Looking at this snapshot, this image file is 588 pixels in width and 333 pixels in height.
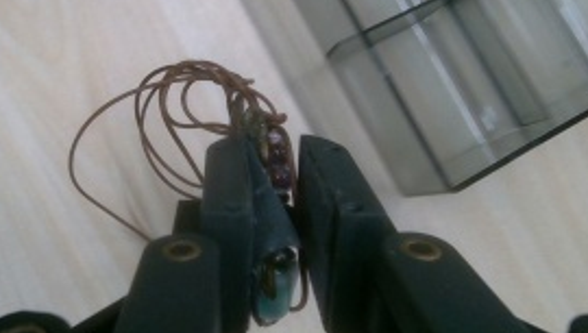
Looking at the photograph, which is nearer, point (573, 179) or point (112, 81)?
point (112, 81)

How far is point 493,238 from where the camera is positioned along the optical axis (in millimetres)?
206

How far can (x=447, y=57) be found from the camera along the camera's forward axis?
0.694 ft

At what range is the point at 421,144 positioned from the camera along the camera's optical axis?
15.5cm

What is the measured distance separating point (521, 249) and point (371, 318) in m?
0.155

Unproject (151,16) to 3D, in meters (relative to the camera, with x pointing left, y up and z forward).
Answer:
(0.058, 0.061, 0.183)

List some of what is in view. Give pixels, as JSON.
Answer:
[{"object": "thin brown cord", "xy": [279, 166]}]

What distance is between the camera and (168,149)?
178mm

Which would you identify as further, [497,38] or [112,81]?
[497,38]

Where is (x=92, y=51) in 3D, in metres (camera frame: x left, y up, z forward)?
(0.079, 0.045, 0.175)

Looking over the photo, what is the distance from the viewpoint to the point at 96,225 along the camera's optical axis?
0.168 metres

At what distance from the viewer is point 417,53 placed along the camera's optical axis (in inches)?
8.19

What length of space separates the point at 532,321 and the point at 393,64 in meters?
0.117

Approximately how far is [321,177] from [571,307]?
0.173m

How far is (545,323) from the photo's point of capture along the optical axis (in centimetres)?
20.8

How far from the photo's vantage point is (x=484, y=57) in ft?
0.708

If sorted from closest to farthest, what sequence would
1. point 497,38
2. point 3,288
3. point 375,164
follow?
point 3,288
point 375,164
point 497,38
